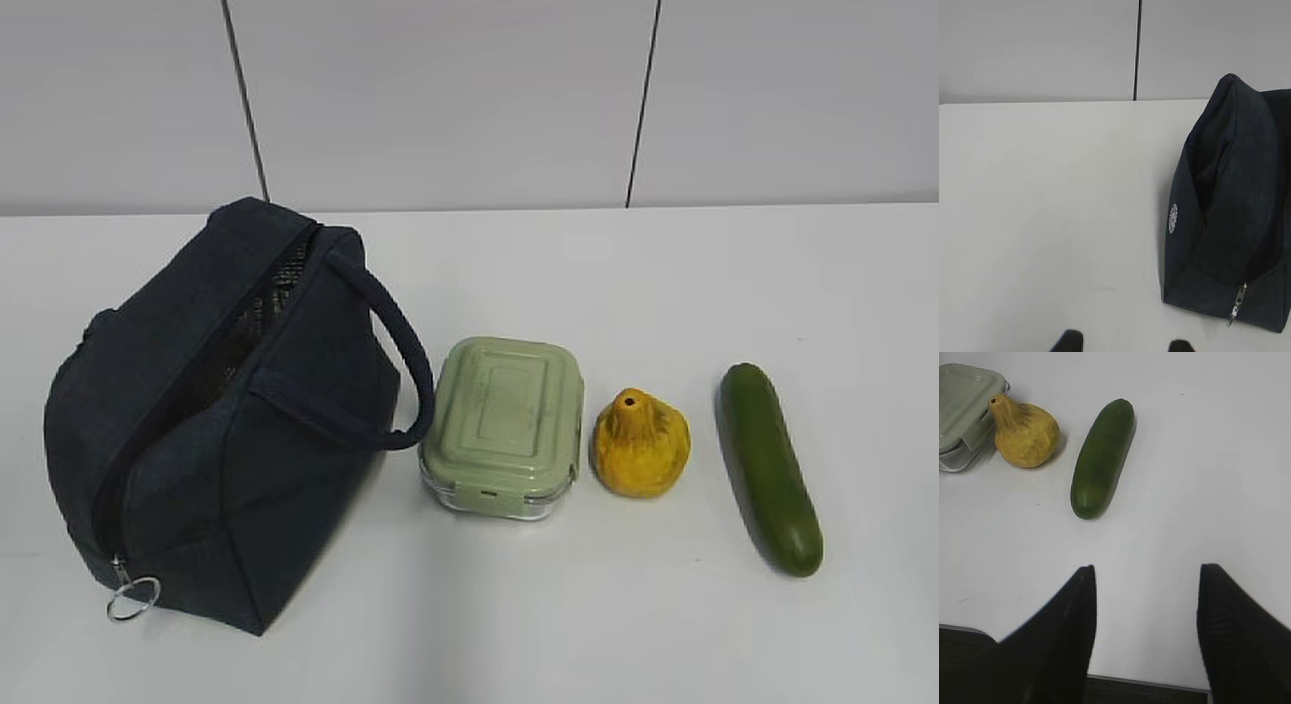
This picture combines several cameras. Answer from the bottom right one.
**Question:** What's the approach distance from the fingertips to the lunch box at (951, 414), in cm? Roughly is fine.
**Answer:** About 31 cm.

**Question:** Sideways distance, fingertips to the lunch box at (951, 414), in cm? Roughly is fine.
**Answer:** Left by 21 cm.

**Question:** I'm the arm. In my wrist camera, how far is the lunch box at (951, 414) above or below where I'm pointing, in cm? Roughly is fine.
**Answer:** Up by 1 cm.

